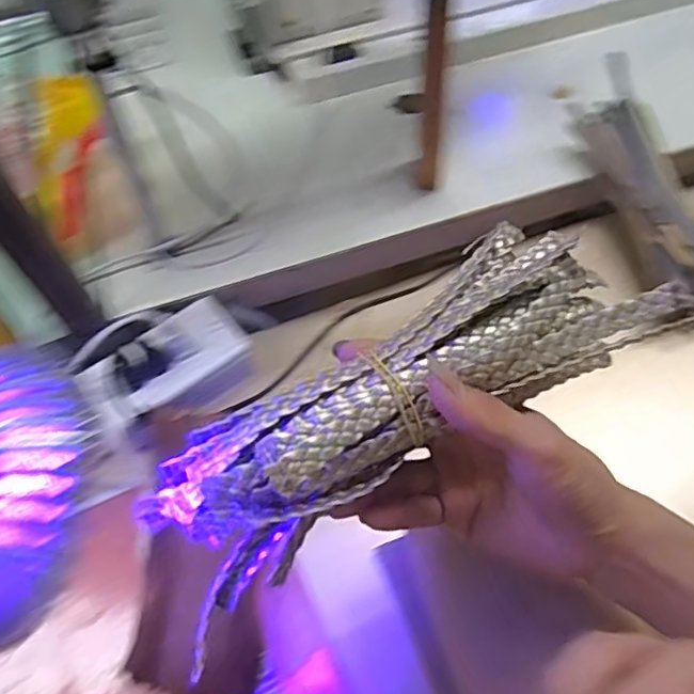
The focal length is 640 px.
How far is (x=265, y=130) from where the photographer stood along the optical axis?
2.158ft

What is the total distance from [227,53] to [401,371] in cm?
63.4

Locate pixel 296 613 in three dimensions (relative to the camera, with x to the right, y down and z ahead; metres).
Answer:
(-0.035, 0.187, 0.447)

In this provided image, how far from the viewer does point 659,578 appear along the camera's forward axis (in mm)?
269

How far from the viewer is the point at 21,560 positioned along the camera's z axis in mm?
173

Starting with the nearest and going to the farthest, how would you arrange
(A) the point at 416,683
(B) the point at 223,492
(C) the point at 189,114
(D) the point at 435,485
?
1. (B) the point at 223,492
2. (D) the point at 435,485
3. (A) the point at 416,683
4. (C) the point at 189,114

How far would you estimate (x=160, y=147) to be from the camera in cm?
50.8

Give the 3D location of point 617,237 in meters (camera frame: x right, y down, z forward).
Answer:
(0.254, -0.102, 0.584)

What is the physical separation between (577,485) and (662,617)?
7.9 centimetres

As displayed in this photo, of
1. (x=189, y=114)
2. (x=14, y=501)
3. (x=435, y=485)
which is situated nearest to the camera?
(x=14, y=501)

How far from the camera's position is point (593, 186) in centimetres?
58.1

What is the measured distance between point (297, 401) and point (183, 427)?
0.825 feet

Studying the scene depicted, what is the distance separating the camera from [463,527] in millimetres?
299

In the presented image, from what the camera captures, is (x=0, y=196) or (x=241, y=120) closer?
(x=0, y=196)

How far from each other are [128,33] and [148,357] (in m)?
0.51

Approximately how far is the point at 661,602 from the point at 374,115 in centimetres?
51.3

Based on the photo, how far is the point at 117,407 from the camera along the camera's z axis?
1.585 feet

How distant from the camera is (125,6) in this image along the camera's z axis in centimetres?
82.6

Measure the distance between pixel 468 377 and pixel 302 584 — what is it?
262 millimetres

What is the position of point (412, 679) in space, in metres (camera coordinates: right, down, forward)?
(0.043, 0.217, 0.410)

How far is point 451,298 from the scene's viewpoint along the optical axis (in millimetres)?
278

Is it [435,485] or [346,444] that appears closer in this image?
[346,444]

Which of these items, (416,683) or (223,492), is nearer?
(223,492)
